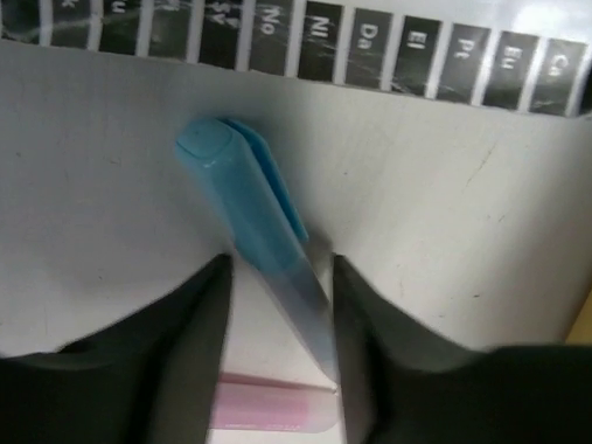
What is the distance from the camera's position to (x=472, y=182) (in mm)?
142

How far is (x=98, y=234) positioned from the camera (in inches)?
5.27

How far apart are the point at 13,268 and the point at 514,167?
15.6 cm

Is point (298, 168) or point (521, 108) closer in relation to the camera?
point (521, 108)

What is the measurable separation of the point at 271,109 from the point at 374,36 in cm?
4.7

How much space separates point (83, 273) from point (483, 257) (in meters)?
0.14

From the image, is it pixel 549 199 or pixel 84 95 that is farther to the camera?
pixel 549 199

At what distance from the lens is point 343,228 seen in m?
0.15

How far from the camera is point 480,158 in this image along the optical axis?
136 mm

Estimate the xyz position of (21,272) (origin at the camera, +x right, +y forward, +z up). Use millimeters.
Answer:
(-84, 140, -16)

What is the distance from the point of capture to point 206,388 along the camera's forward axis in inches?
4.19

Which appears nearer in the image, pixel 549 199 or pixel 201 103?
pixel 201 103

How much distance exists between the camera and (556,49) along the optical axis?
0.07 metres

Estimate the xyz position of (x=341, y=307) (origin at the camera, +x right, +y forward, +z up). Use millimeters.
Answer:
(11, 109, -20)

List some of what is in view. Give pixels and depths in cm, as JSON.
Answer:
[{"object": "light blue pen", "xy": [258, 223], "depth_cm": 11.2}, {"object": "pink pen", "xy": [265, 407], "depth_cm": 20.1}]

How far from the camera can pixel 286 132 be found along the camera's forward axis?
0.12 metres

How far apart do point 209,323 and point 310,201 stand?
0.05m

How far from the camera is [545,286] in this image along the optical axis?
0.19m
